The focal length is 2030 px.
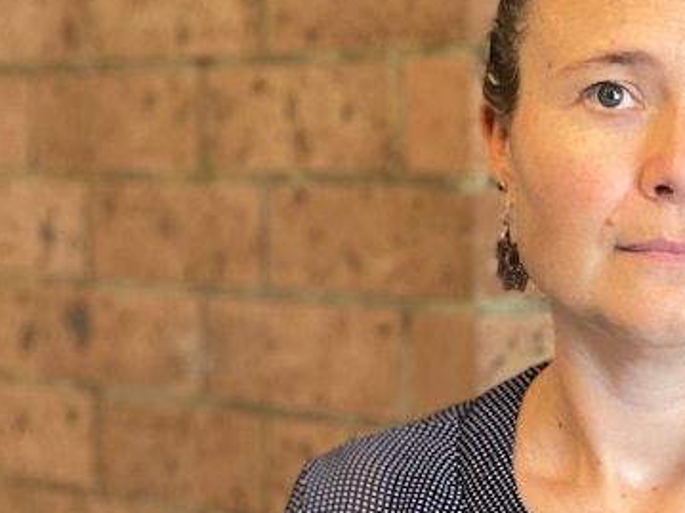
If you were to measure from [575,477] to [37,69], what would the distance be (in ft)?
4.12

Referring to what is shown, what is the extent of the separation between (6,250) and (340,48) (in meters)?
0.68

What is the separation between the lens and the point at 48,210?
2.48 meters

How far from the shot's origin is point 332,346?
2.09m

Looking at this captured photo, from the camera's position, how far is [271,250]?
2163 mm

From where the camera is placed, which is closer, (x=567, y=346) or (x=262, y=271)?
(x=567, y=346)

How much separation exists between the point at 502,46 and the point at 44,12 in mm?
1181

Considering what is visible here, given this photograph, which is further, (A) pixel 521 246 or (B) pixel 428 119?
(B) pixel 428 119

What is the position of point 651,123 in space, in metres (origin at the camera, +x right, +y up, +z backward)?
(0.20, 0.08, -1.28)

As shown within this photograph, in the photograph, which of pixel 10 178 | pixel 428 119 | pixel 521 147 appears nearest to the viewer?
pixel 521 147

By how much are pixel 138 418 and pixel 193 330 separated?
0.15m

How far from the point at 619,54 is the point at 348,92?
0.78 meters

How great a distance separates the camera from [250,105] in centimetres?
218

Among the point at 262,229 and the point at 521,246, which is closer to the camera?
the point at 521,246

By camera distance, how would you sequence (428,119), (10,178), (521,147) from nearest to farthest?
(521,147) < (428,119) < (10,178)

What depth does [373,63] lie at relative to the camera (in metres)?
2.02

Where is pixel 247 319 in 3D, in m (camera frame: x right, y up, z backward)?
(-0.10, -0.07, -2.20)

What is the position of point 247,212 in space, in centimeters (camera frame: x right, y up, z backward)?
(-10, 5, -219)

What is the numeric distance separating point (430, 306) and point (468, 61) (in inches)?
9.5

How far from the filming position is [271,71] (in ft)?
7.03

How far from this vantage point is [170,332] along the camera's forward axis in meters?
2.31

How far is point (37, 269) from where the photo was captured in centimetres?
251

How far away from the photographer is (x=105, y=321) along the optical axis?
2403 mm
